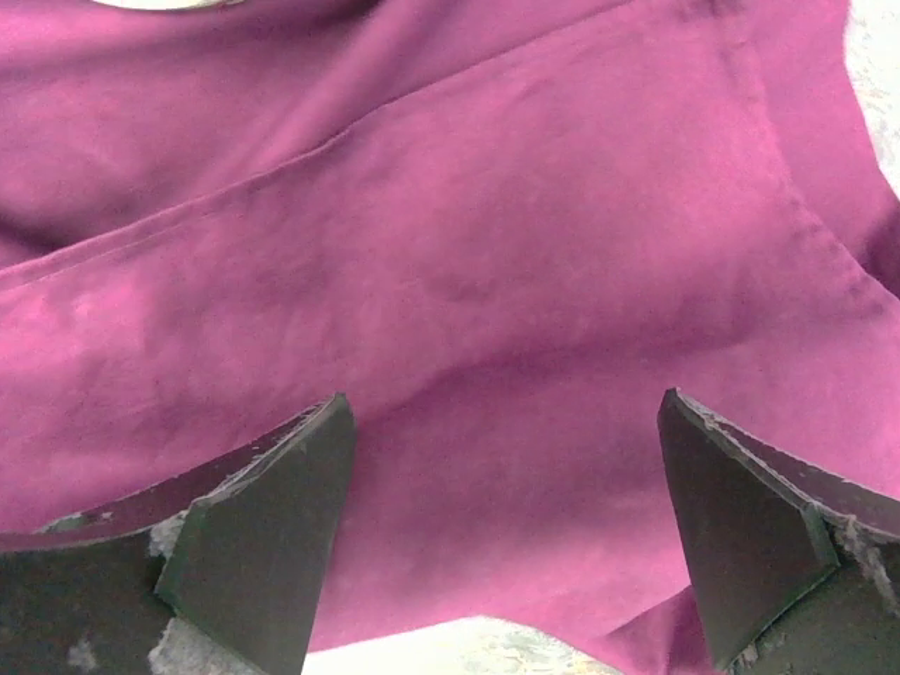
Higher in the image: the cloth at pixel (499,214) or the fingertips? the cloth at pixel (499,214)
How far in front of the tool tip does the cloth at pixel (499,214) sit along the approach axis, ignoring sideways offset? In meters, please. 0.081 meters
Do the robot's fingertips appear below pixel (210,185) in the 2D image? yes
